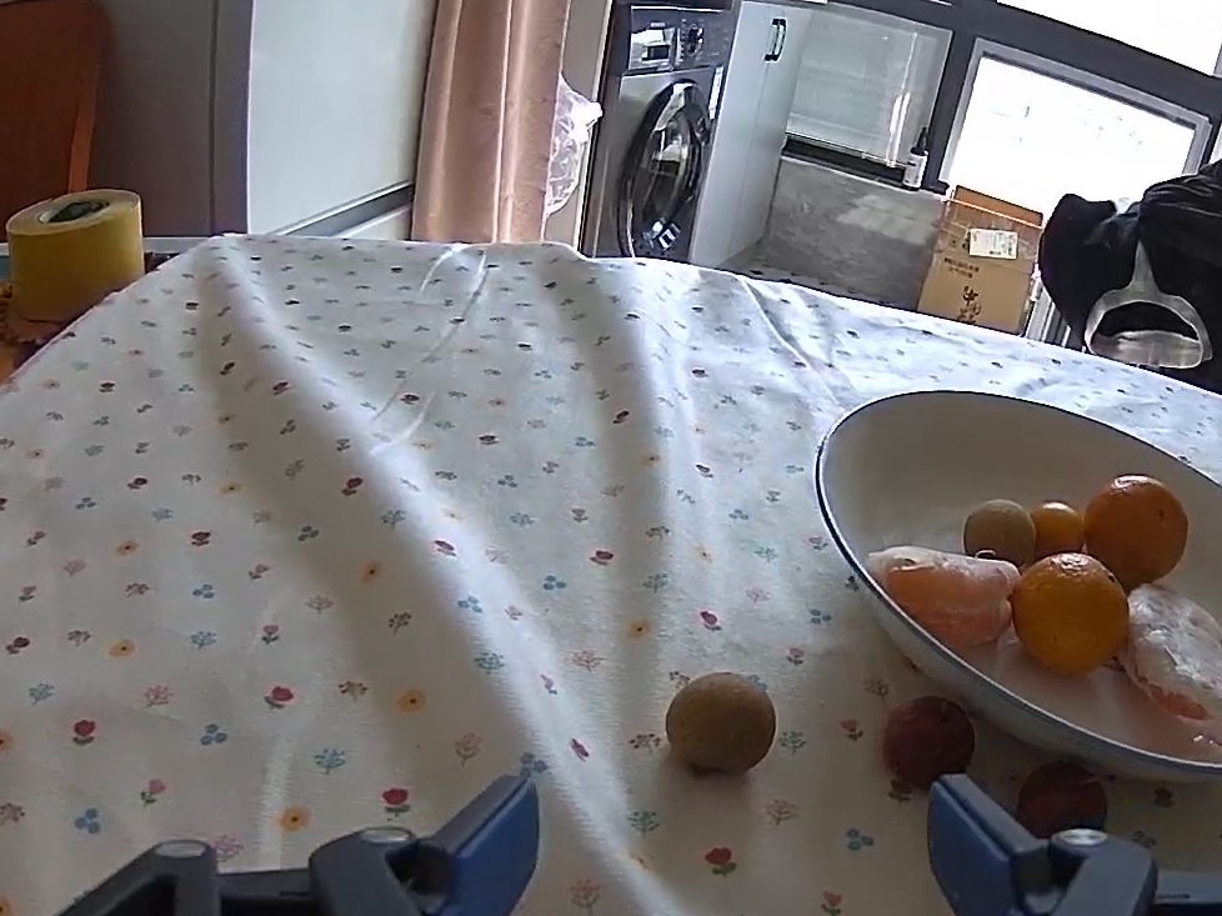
[request] Quick one: tapping the small orange fruit near (1056, 525) to move it nearer the yellow tape roll. right or left side, as seen in the image?
[reply] Right
[request] After turning the picture upside down, would the small orange fruit near (1056, 525) end up nearer the top edge than the yellow tape roll?
[reply] Yes
[request] With depth measured from the camera, does `depth(the brown fruit near (722, 717)) > depth(the yellow tape roll)` hold?
[reply] No
[request] To push the small orange fruit near (1056, 525) aside, should the gripper travel along the left or right part of the frame?
[reply] Right
[request] A graduated filter darkens the photo progressively toward its bottom edge. Which of the brown fruit near (722, 717) or the yellow tape roll gets darkened more?
[reply] The brown fruit
[request] If a sideways scanning beam hits the brown fruit near (722, 717) after the yellow tape roll, is it travelling toward the left or right?
[reply] Right
